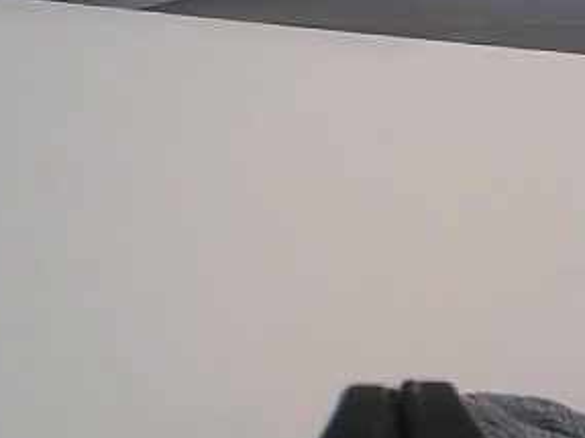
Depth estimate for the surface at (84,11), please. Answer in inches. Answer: Its depth is about 27.9 in.
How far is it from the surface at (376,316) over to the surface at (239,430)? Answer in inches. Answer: Just about 3.4 in.
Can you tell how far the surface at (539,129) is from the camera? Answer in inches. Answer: It's about 22.5 in away.
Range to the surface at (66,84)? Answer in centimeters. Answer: Close to 61.0 cm.
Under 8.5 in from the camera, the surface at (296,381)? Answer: No.
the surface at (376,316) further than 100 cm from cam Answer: No.
